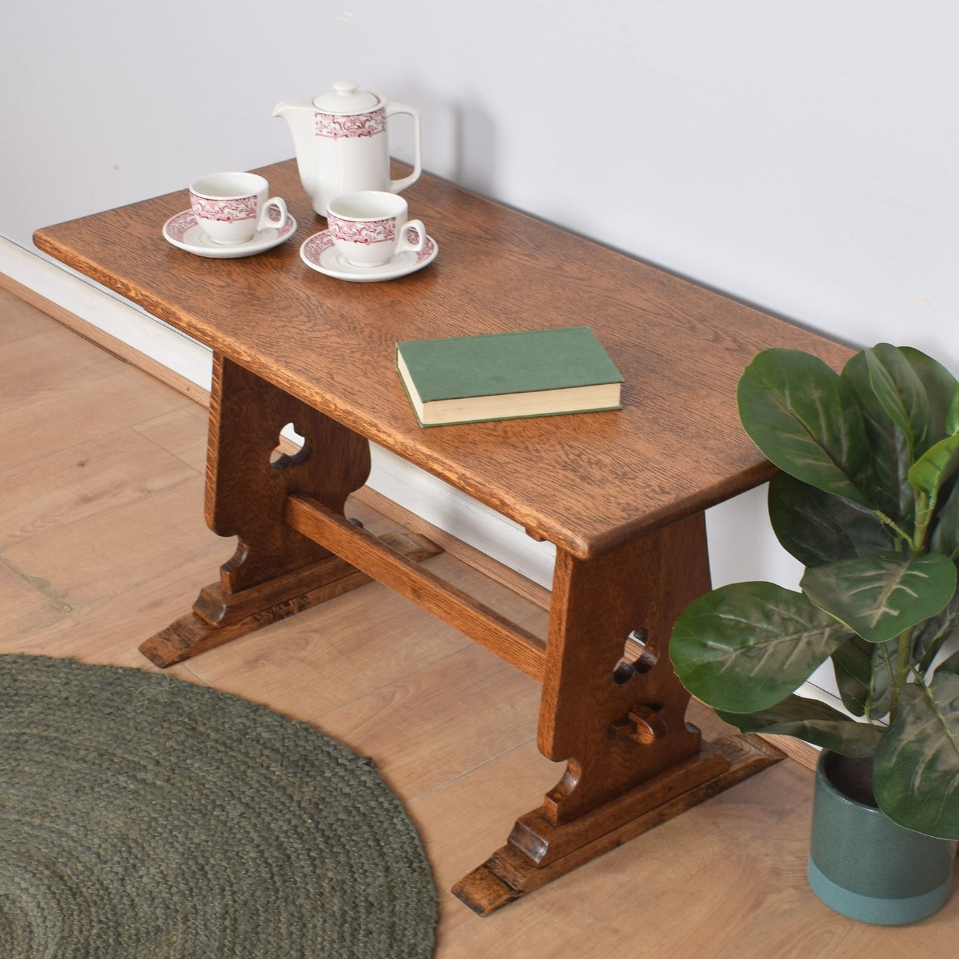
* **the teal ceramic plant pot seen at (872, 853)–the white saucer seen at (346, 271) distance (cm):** 80
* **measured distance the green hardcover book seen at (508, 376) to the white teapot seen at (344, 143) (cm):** 43
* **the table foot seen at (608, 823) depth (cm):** 207
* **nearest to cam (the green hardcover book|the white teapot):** green hardcover book
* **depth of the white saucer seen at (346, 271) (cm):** 203
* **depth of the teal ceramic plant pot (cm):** 192
